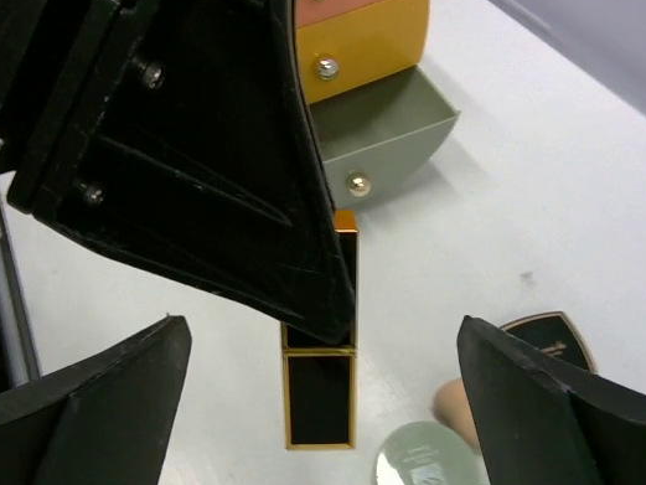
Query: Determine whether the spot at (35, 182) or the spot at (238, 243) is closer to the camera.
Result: The spot at (35, 182).
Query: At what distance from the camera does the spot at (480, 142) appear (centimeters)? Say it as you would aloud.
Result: Fifty-six centimetres.
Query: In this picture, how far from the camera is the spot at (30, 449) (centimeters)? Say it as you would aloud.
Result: Seven centimetres.
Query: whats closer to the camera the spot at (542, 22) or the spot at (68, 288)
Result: The spot at (68, 288).
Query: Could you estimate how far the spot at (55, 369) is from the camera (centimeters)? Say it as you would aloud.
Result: Forty-four centimetres.
